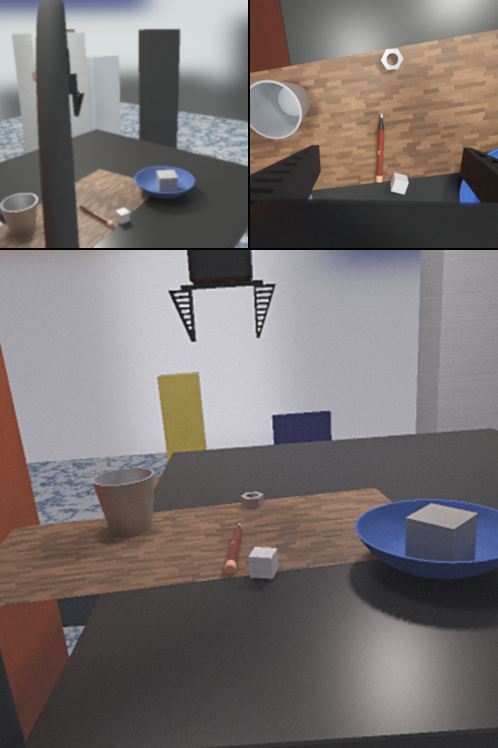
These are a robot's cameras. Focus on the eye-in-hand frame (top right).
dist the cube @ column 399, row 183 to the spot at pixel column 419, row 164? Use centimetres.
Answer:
6
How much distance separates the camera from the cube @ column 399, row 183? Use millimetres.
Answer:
394
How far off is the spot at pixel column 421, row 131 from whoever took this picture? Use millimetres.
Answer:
390
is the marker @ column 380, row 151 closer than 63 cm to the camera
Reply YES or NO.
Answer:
YES
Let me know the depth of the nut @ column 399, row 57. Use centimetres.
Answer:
33
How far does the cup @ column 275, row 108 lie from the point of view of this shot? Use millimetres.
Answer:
363
